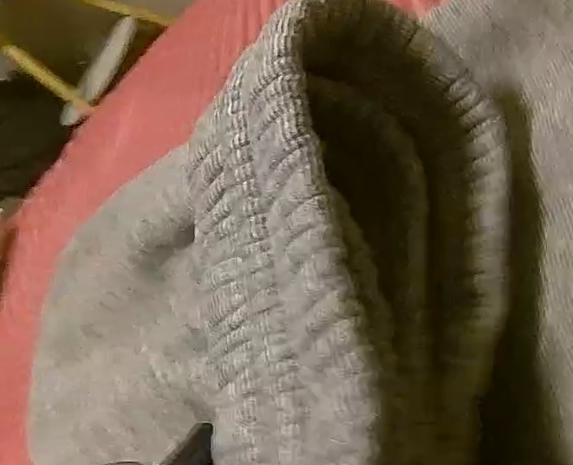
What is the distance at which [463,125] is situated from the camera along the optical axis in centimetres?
13.4

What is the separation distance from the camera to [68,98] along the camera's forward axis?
1868mm

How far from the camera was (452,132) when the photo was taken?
0.134 metres

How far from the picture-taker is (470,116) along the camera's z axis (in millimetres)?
134
